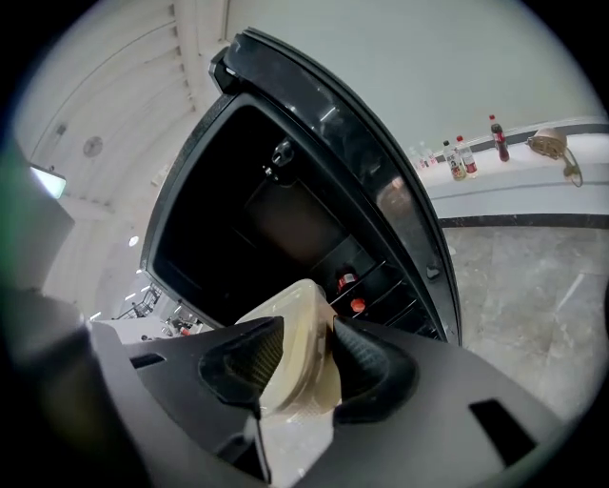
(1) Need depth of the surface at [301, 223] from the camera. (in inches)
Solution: Around 19.8 inches.
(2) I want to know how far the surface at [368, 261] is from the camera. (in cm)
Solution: Approximately 54.6 centimeters.
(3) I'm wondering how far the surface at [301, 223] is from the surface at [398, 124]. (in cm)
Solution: They're about 101.0 centimeters apart.
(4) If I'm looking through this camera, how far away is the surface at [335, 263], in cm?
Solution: The depth is 54.7 centimeters.
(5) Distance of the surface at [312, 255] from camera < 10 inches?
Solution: no
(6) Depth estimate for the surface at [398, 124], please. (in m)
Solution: The surface at [398, 124] sits about 0.715 meters away.
